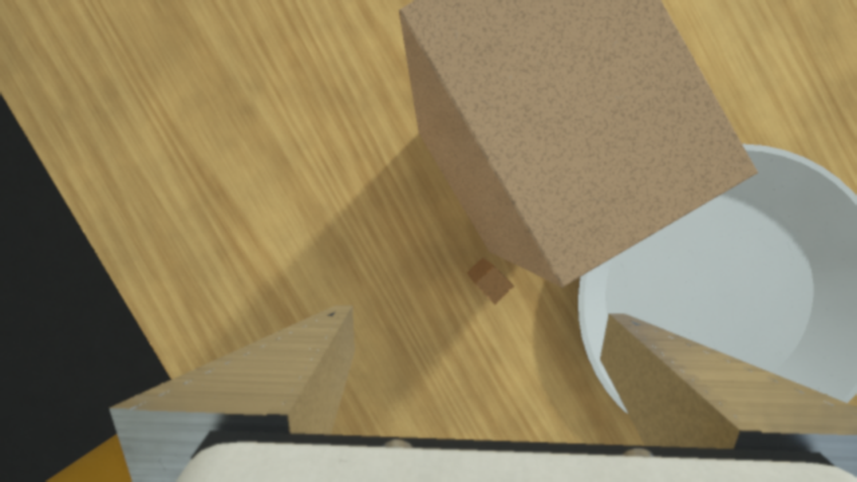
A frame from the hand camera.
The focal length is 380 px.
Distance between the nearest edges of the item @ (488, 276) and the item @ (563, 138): 0.7 cm
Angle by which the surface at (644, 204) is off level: 0°
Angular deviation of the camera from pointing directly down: 3°
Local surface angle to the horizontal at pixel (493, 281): 0°
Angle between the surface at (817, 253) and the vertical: 47°
